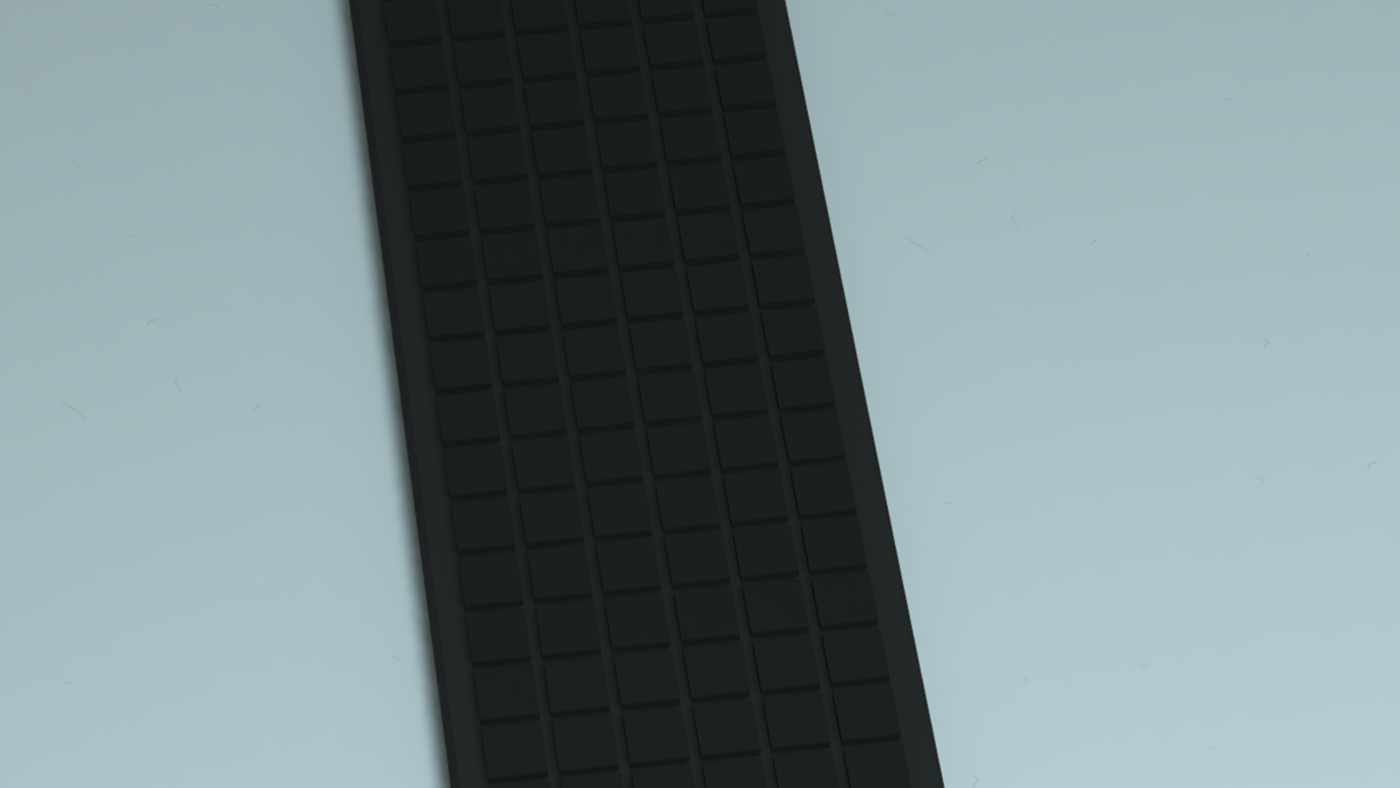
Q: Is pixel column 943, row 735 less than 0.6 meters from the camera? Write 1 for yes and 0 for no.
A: 0
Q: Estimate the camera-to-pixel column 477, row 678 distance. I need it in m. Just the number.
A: 1.35
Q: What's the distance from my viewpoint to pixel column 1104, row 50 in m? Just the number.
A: 1.52
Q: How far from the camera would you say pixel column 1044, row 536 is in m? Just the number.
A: 1.40
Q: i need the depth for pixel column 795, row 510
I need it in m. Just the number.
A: 1.39
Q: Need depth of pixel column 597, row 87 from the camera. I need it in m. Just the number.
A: 1.48
